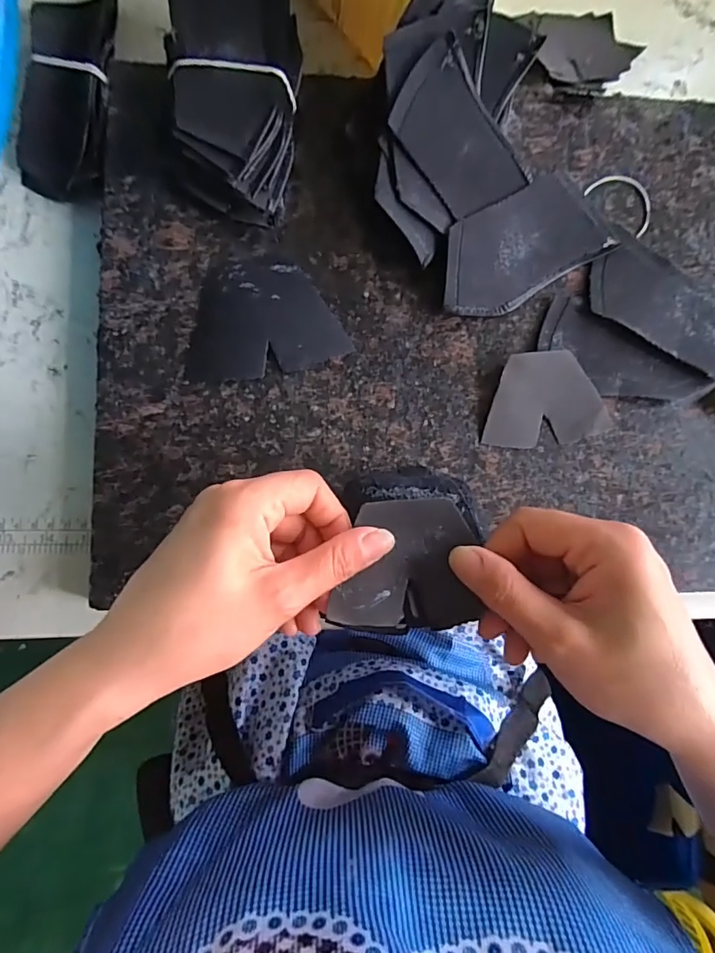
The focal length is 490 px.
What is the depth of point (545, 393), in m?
0.32
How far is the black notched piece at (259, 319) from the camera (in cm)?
31.3
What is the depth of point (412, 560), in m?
0.24
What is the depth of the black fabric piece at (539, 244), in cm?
32.6
